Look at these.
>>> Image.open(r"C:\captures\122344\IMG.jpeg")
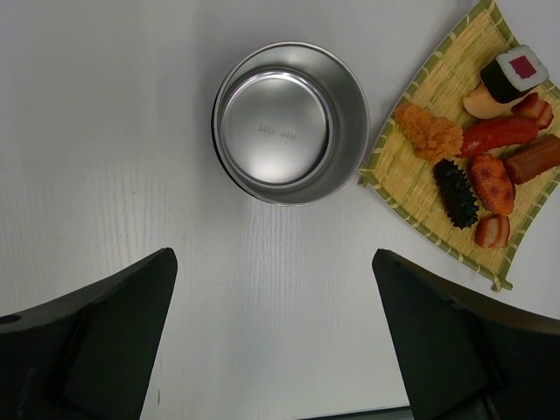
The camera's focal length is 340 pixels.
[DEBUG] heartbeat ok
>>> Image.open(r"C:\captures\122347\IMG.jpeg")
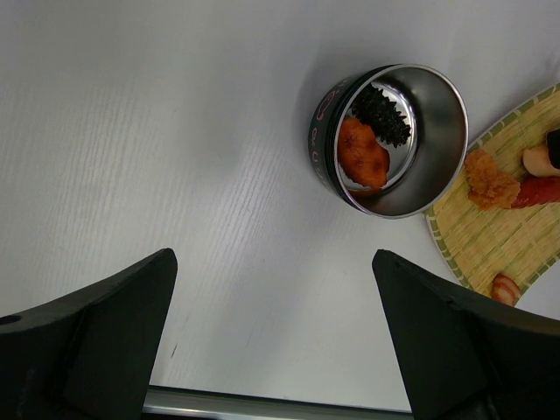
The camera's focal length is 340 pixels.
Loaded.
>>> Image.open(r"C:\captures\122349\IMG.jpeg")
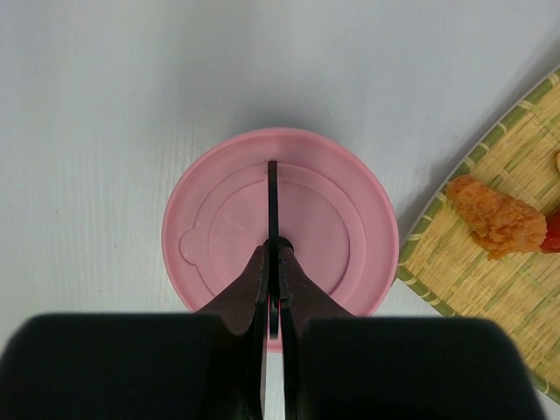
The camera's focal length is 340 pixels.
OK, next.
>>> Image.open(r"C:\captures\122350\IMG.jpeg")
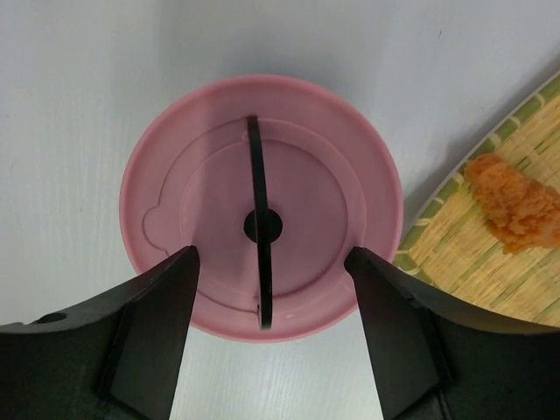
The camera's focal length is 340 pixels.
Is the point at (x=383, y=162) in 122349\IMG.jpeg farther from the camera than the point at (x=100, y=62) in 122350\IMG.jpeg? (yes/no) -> Yes.
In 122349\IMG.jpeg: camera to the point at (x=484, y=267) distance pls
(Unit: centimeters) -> About 25.5 cm.
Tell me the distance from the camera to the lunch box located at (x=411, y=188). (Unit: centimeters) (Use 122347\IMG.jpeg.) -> About 31.2 cm.
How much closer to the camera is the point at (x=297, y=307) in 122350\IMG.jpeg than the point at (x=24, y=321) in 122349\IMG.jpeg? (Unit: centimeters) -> 10.0 cm.
